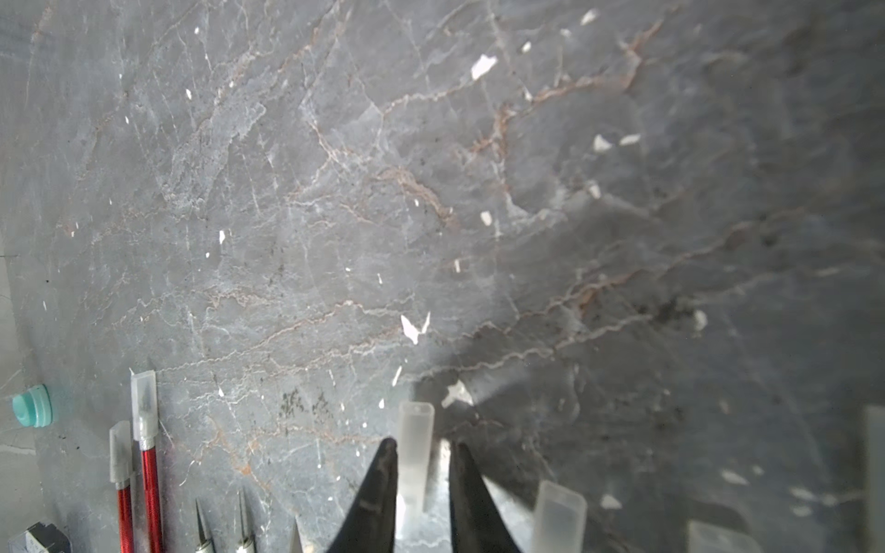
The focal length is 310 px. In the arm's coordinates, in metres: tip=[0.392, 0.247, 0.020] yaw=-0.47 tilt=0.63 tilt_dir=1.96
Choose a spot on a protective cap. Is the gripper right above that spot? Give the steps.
Protective cap: pixel (415, 430)
Where the gripper would land: (440, 438)
Error right in the image ≈ -0.010 m
Error up in the image ≈ 0.000 m
Image right, in the arm's axes = (cos(yaw), sin(yaw)) = (cos(-0.47), sin(-0.47)) = (0.892, -0.453)
Image up, in the arm's axes = (-sin(yaw), cos(yaw)) = (0.453, 0.892)
Move = error right * image right + error up * image up = -0.010 * (0.892, -0.453) + 0.000 * (0.453, 0.892) = (-0.009, 0.005) m
Target = tip + move = (0.392, 0.247) + (-0.009, 0.005) = (0.383, 0.252) m
Distance to move = sqrt((-0.009)^2 + 0.005^2) = 0.010 m
Lined up (within 0.02 m)? 0.010 < 0.02, so yes
